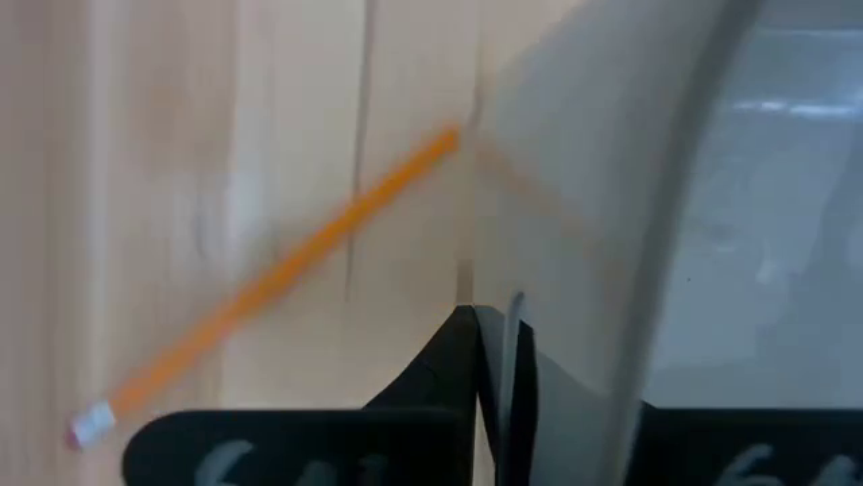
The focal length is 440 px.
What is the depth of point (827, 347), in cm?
19.6
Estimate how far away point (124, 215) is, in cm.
14.8
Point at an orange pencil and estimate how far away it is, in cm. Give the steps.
Pixel: (95, 423)
Endpoints: (68, 442), (457, 141)
Apparent size = sqrt((457 - 68)**2 + (442 - 141)**2) = 492 px
Actual size ~ 17.6 cm
Depth = focal length * actual size / apparent size = 440 * 17.6 / 492 = 15.7 cm
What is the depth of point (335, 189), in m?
0.160
